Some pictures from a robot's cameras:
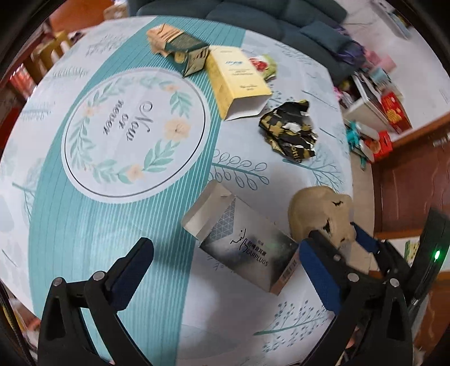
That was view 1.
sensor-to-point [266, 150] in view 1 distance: 20 centimeters.
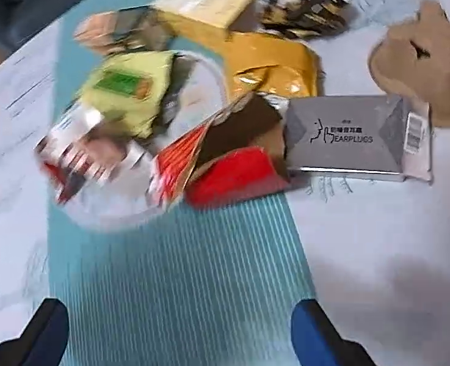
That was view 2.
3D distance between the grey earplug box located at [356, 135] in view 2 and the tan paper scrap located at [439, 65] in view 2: 8 centimeters.
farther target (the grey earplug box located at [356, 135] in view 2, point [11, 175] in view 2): Point [11, 175] in view 2.
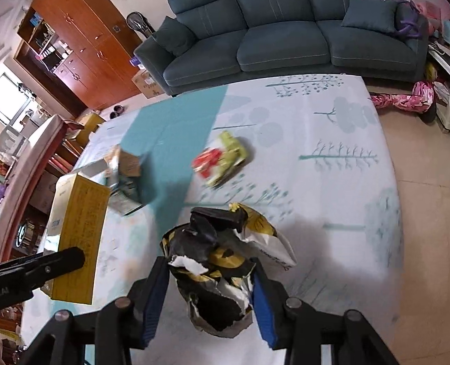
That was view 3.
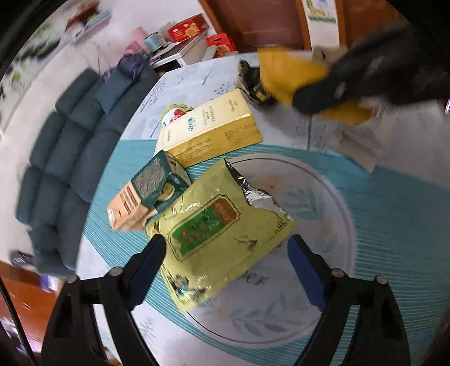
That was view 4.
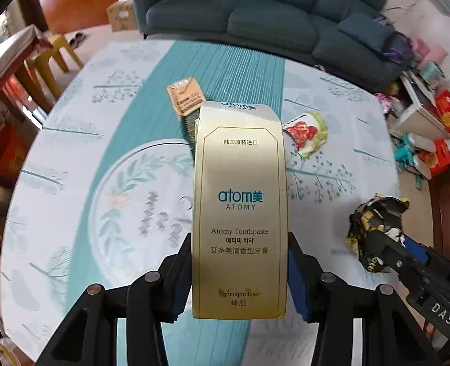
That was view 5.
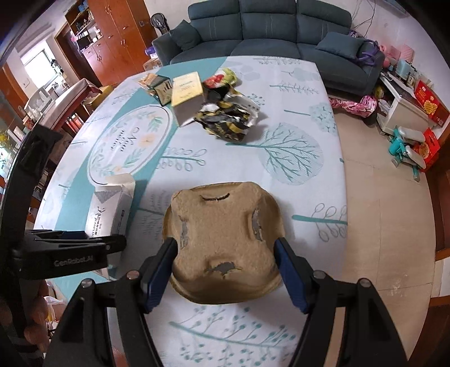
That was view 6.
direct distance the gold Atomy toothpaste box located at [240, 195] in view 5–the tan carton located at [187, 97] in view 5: 17 centimeters.
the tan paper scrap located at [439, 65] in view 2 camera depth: 22 centimeters.
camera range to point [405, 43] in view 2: 23 centimeters.
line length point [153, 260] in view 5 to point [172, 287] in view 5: 15 centimeters.
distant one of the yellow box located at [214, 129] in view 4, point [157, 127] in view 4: Point [157, 127] in view 4.
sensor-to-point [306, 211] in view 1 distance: 18 centimeters.
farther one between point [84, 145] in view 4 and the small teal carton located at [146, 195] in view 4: Point [84, 145] in view 4.
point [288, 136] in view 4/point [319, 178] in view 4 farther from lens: Point [288, 136] in view 4.
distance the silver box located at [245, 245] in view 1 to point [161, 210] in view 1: 9 centimeters.
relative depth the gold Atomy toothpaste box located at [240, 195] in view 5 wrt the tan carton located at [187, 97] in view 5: -12 centimeters.
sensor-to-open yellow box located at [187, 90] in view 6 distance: 23 centimeters.
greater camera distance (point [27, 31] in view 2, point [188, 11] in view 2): Point [27, 31] in view 2.
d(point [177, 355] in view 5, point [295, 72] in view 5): 47 centimeters.
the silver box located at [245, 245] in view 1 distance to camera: 15 centimeters.
